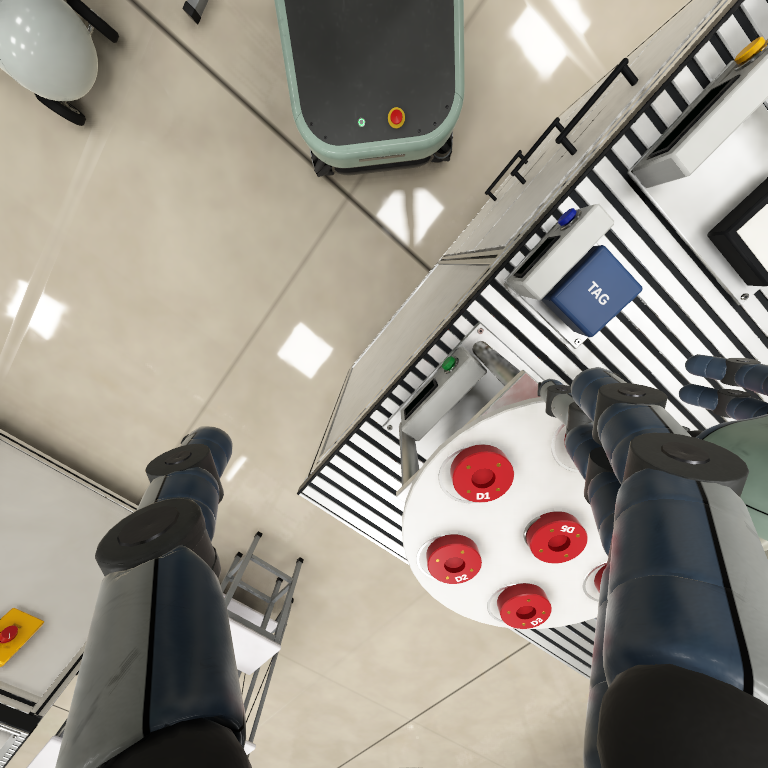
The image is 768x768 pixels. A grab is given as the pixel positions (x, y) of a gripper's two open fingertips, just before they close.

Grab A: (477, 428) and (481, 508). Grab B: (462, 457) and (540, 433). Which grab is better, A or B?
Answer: A

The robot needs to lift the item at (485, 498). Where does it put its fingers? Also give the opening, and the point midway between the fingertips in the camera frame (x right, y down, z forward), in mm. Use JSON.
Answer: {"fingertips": [[441, 484], [519, 455]], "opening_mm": 77, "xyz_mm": [90, 81, 304]}

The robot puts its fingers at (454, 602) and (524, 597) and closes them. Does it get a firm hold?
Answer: No

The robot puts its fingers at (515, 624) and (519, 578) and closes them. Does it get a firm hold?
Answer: Yes

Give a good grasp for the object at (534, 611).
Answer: [[488, 610], [556, 593]]

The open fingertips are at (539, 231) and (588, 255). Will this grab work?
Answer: Yes

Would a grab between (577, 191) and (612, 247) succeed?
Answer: No

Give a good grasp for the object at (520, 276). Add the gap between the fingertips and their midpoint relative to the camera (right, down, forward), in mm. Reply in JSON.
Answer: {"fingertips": [[542, 227], [573, 272]], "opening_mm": 74, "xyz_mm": [230, -177, 426]}

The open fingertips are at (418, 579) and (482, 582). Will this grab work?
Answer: No

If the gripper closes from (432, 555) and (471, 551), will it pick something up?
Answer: No

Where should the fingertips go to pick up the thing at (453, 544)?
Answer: [[416, 561], [488, 549]]

